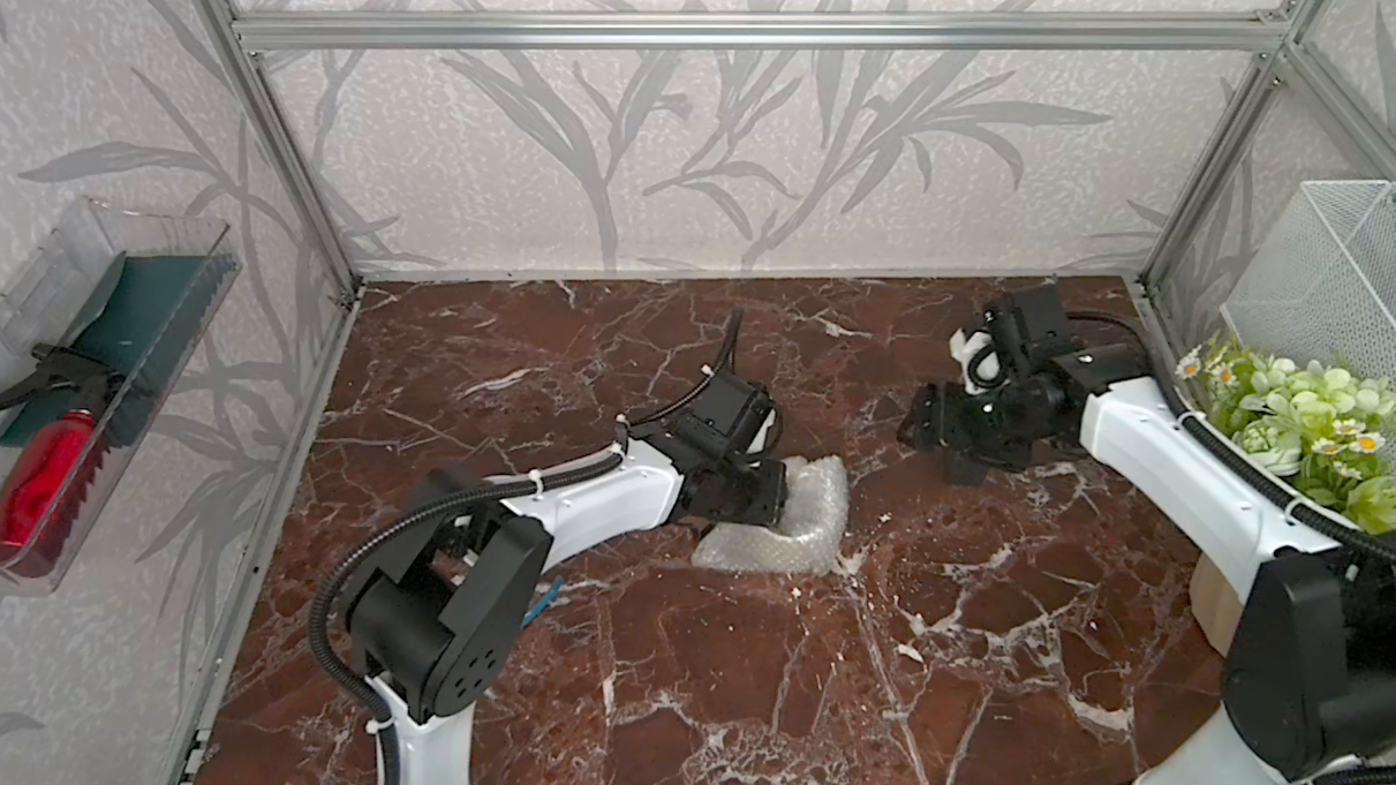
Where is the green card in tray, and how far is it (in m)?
(165, 310), 0.696 m
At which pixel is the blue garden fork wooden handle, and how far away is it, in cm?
(553, 585), 92.3 cm
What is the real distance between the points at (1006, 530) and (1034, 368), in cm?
36.9
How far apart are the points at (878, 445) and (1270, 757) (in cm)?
59.2
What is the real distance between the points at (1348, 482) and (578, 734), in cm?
71.0
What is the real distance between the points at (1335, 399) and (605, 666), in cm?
70.5
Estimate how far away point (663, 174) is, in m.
1.140
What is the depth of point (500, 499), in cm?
53.5
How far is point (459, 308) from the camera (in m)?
1.198
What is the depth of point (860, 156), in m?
1.128
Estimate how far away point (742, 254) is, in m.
1.247
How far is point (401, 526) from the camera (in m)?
0.479
